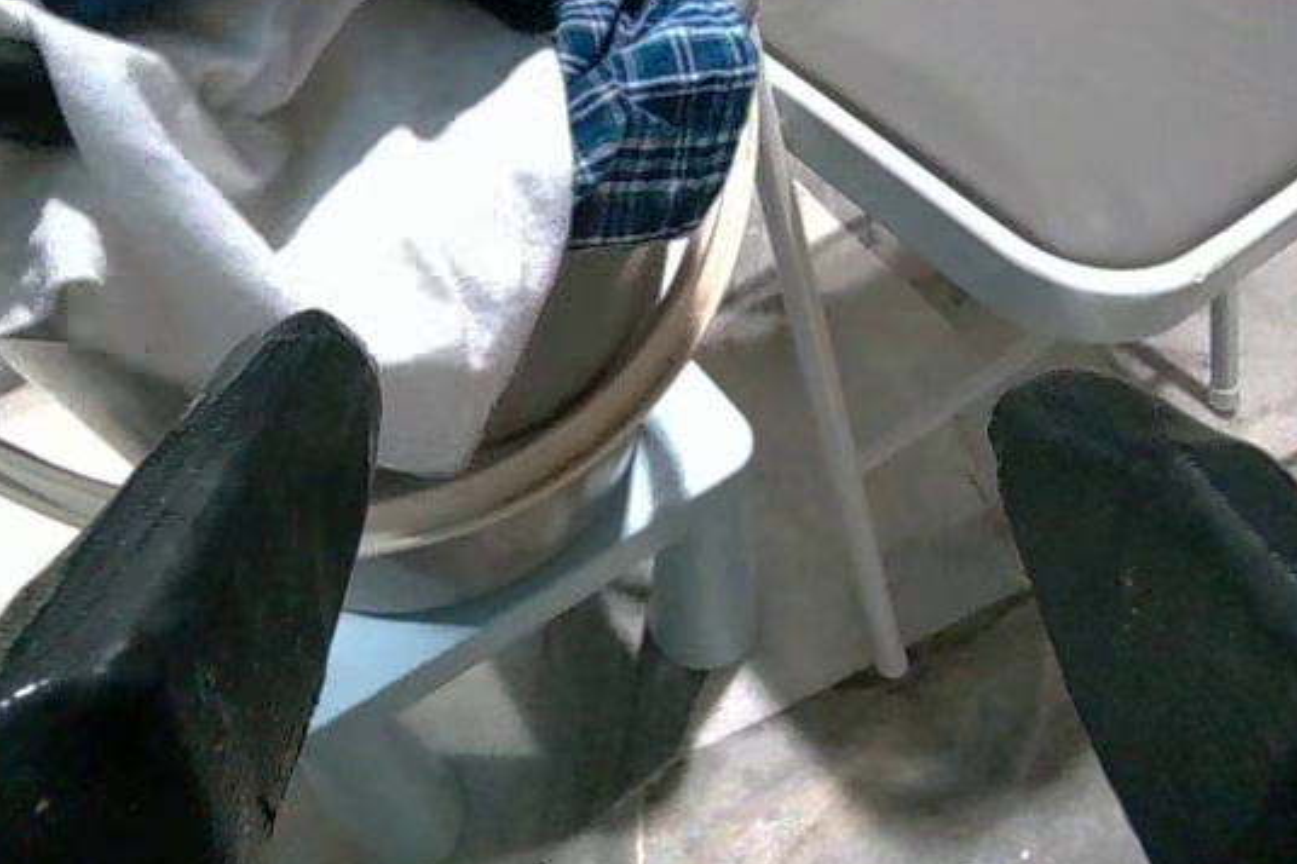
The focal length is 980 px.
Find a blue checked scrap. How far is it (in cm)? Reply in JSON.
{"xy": [661, 76], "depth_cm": 24.2}
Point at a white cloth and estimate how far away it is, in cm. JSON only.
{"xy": [327, 136], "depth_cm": 23.2}
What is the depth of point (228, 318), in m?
0.213
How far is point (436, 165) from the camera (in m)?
0.227
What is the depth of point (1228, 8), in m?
0.538
